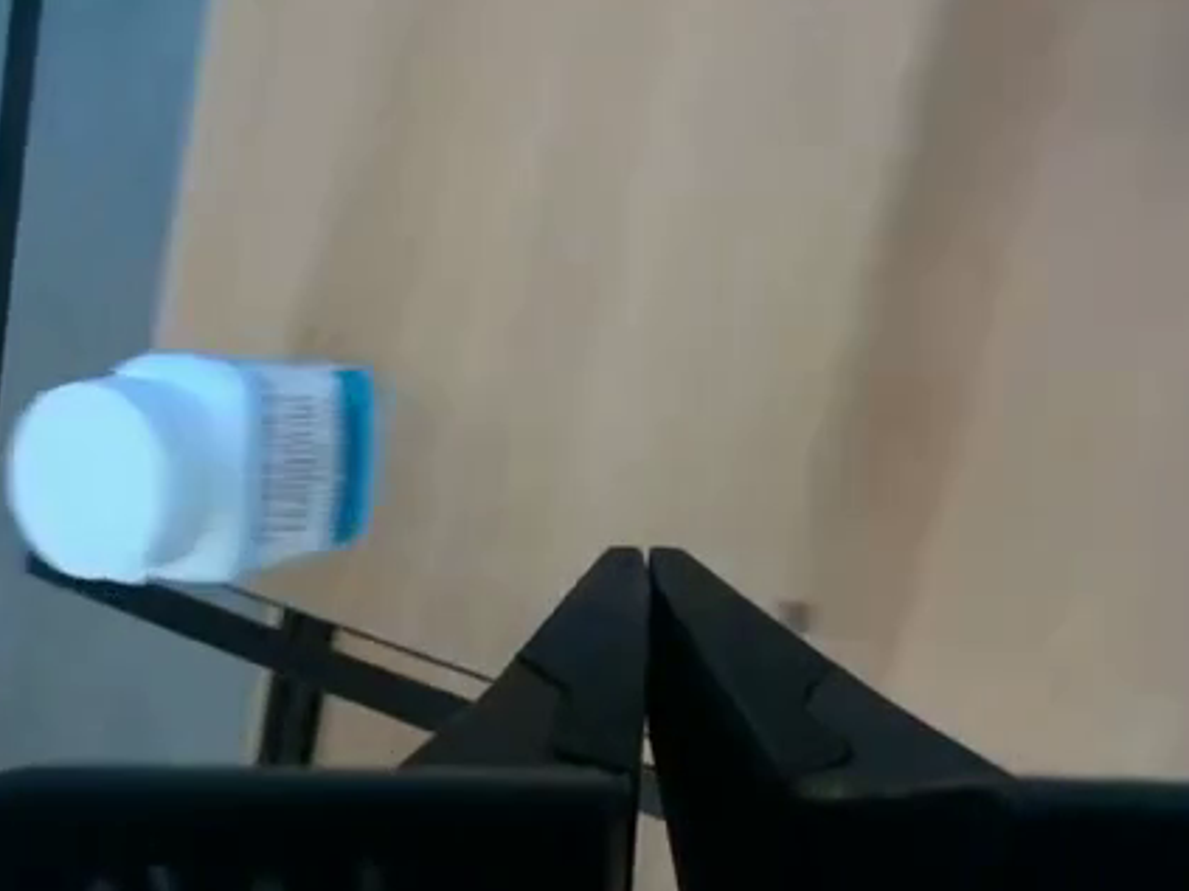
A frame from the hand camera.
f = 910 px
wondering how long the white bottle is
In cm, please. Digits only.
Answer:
8.5
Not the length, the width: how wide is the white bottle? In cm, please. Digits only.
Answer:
5.0
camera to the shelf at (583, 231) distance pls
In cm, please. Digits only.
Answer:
22.8
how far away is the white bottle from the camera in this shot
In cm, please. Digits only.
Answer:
17.8
